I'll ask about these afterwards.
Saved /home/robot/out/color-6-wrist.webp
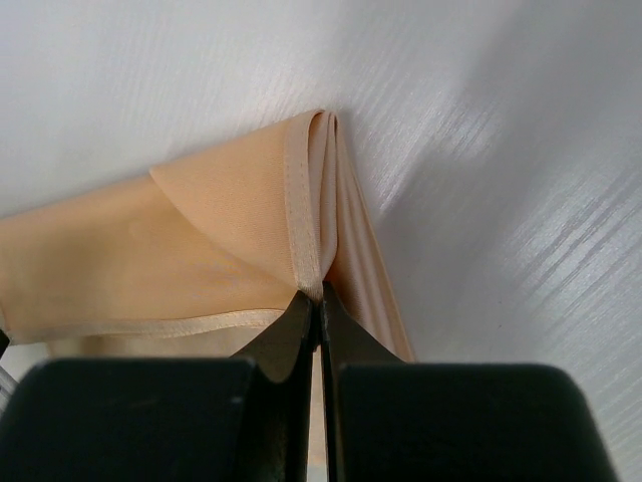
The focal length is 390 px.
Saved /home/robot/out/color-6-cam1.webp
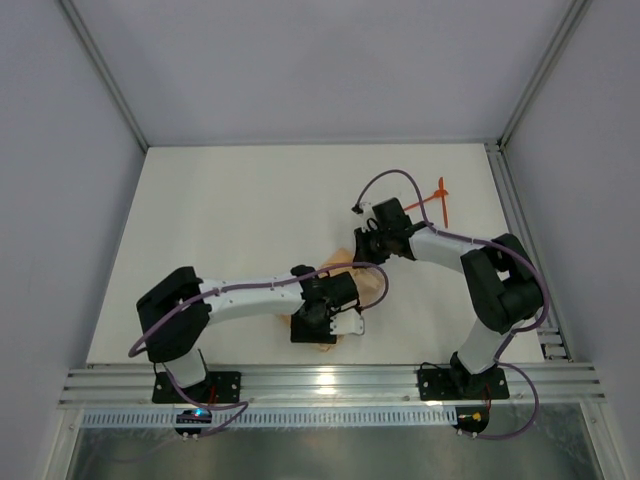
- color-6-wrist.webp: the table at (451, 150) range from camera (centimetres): 13
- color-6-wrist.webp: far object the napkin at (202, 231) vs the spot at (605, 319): napkin at (202, 231)
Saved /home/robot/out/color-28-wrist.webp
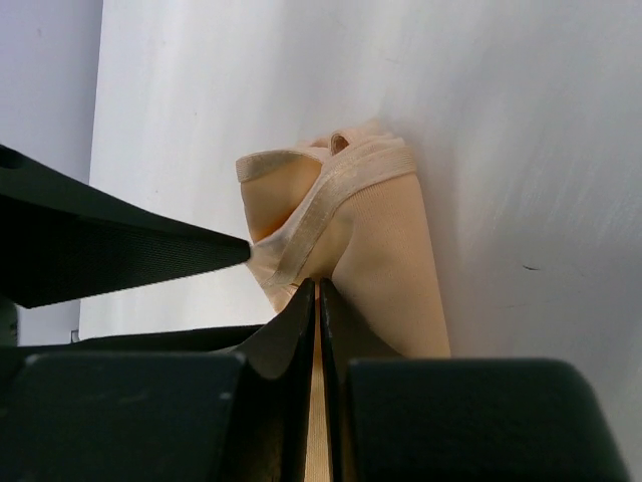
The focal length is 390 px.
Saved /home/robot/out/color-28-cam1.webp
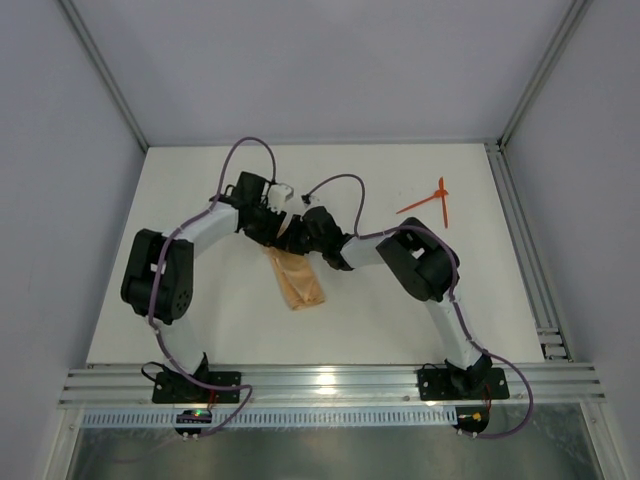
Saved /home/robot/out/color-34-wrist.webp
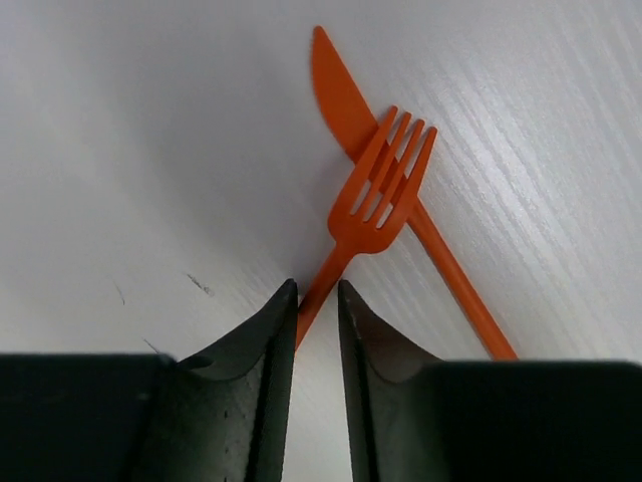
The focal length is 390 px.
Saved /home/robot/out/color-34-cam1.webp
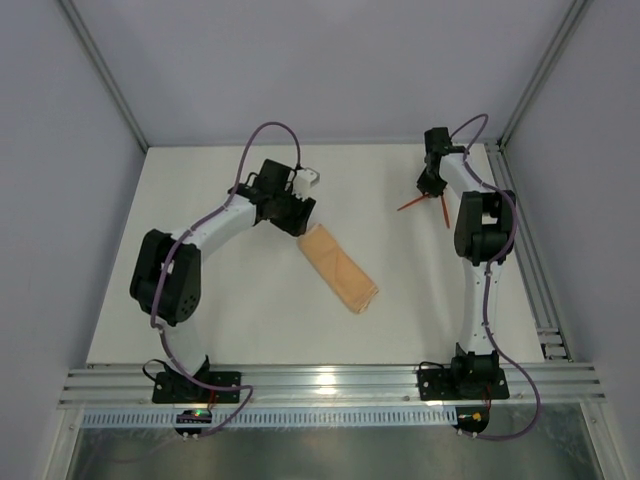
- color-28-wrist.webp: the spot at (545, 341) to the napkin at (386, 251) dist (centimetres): 5
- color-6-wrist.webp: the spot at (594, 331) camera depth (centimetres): 13
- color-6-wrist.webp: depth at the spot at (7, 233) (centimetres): 21
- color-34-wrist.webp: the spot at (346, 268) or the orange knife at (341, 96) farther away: spot at (346, 268)
